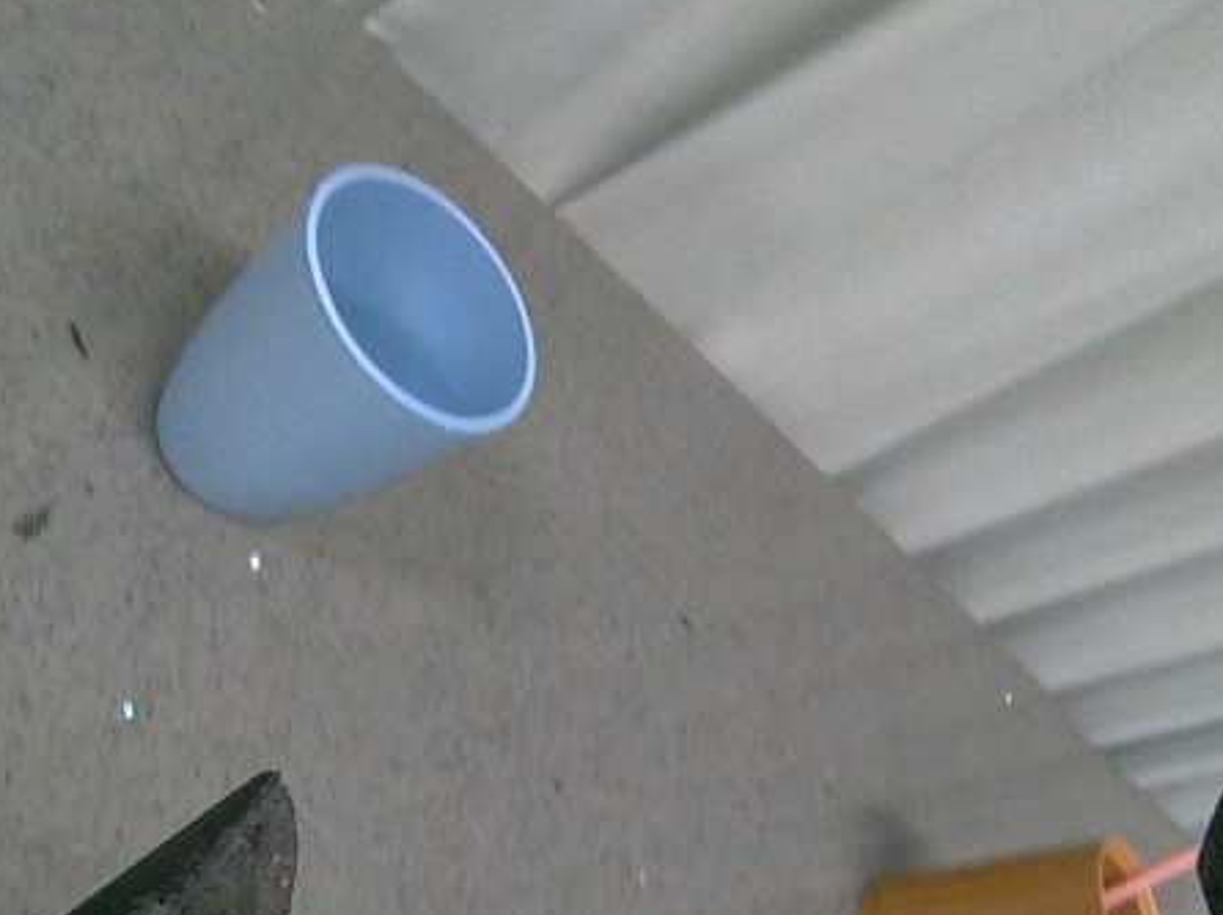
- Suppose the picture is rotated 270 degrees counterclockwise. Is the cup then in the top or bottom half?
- Top
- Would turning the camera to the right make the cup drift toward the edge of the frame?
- Yes
